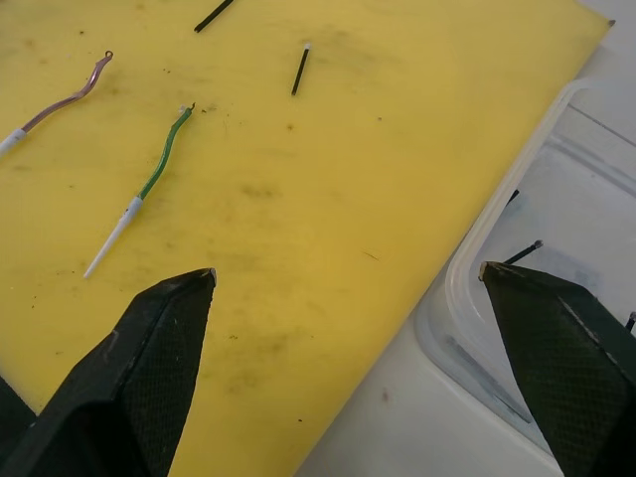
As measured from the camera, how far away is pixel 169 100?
0.24m

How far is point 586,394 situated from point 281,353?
0.14 meters

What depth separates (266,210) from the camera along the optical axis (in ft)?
0.71

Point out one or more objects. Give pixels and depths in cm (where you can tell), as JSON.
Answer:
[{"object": "greenish candle", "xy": [149, 183], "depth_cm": 20.4}, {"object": "brownish-pink candle", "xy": [62, 101], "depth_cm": 21.7}, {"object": "clear tray", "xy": [557, 200]}]

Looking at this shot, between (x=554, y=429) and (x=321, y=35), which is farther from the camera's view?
(x=321, y=35)

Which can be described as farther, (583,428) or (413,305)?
(413,305)

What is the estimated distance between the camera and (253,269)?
0.20 meters

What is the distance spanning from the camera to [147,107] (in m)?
0.23

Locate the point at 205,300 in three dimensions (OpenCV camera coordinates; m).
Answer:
(-0.029, 0.017, 0.097)

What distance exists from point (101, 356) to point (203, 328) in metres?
0.03

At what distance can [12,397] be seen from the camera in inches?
6.14

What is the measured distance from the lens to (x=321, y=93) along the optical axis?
10.37 inches

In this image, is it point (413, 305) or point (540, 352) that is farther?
point (413, 305)

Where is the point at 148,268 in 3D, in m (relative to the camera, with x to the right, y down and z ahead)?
(-0.085, 0.017, 0.192)

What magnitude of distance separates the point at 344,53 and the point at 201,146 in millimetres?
131

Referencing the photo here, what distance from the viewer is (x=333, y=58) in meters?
0.28

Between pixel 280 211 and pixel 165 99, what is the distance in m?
0.10

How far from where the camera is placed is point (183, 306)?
81mm
